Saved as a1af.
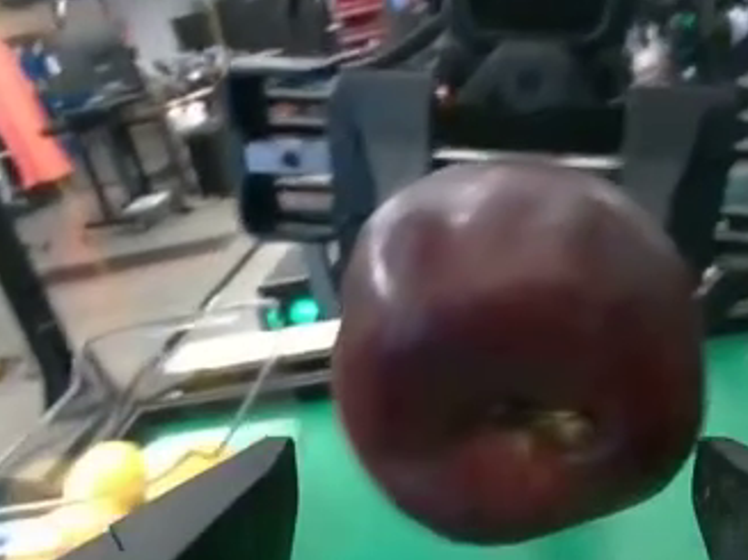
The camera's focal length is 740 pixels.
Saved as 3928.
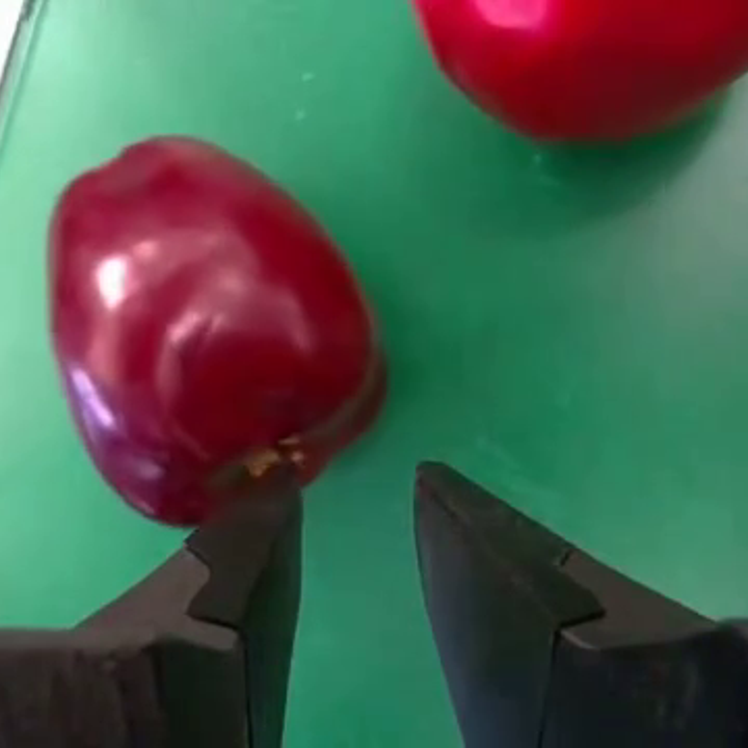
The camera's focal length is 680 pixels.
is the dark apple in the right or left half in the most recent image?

left

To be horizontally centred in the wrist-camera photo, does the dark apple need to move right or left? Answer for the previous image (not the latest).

left

